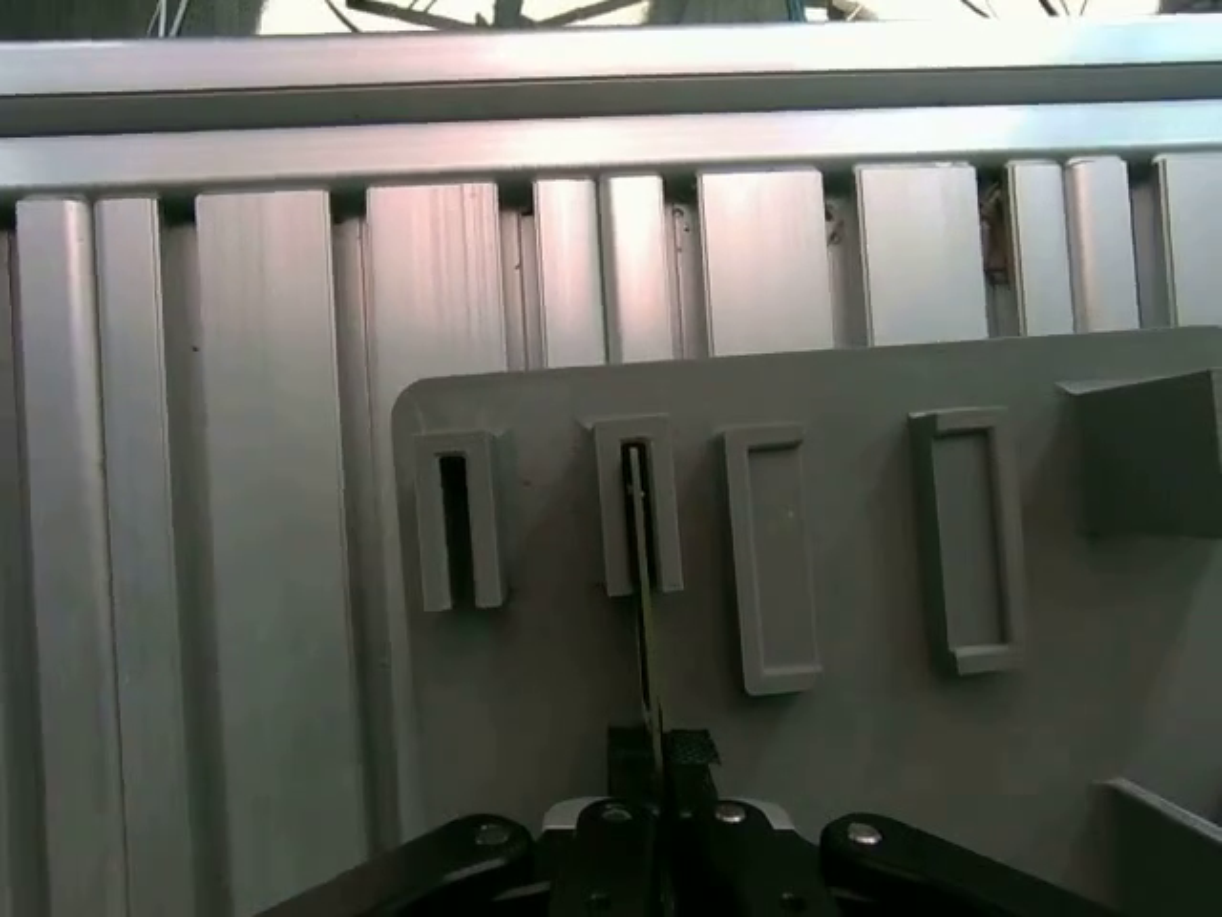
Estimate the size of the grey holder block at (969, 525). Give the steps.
Real span ≈ 5.8 cm
Edge pixels: (961, 410), (980, 673)
Apparent span = √((980 - 961)² + (673 - 410)²) = 264 px
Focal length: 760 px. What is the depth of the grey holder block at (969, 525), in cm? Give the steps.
Distance from the camera = focal length × real span / apparent span = 760 × 5.8 / 264 = 16.7 cm
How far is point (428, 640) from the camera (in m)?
0.169
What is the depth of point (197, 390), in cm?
17.7
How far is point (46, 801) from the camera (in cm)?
17.0
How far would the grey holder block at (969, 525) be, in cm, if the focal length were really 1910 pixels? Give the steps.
Distance from the camera = focal length × real span / apparent span = 1910 × 5.8 / 264 = 42.0 cm
